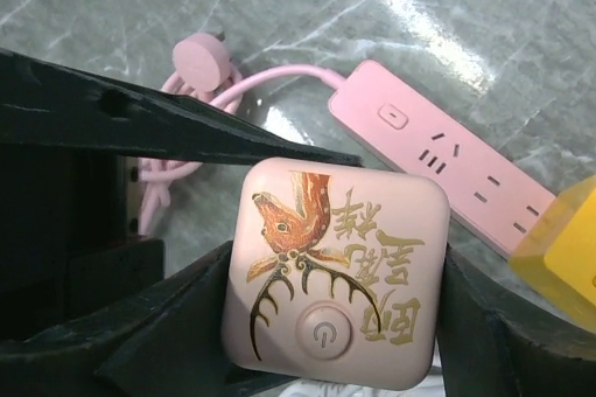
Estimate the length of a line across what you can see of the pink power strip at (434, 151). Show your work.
Real size ≈ 14.1 cm
Edges: (345, 81), (530, 227)
Size in the image = √((530 - 345)² + (227 - 81)²) = 236 px
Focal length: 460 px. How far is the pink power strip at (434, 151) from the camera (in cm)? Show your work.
Depth = focal length · real size / size in the image = 460 · 14.1 / 236 = 27.5 cm
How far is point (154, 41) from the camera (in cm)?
35.8
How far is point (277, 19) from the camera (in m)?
0.329
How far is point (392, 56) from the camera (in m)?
0.309
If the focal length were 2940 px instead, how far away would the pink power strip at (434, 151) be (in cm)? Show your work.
Depth = focal length · real size / size in the image = 2940 · 14.1 / 236 = 175.7 cm
